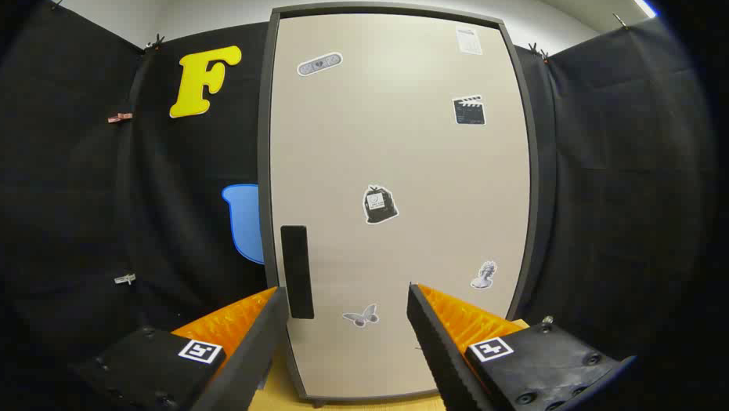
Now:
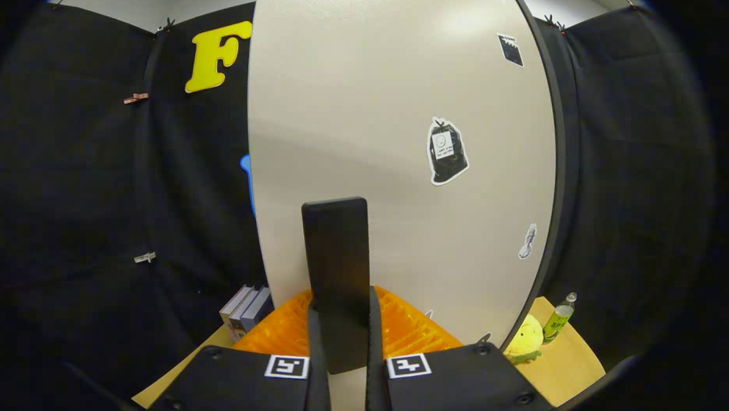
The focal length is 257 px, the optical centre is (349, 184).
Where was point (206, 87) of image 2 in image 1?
[190, 113]
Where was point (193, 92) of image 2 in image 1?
[177, 118]
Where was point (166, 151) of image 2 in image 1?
[148, 175]
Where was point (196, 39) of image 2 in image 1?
[183, 61]
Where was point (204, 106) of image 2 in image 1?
[187, 131]
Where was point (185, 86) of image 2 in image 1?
[170, 110]
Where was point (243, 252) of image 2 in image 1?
[221, 279]
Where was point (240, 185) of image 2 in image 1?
[220, 215]
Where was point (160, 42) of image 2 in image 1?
[148, 60]
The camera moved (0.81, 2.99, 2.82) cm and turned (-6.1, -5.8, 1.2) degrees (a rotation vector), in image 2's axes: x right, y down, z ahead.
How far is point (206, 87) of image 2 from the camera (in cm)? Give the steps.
Match in image 1: (190, 113)
Lens distortion: too large to triangulate
Estimated depth: about 67.8 cm
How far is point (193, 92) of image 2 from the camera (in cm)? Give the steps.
Match in image 1: (177, 118)
Lens distortion: too large to triangulate
Estimated depth: about 68.2 cm
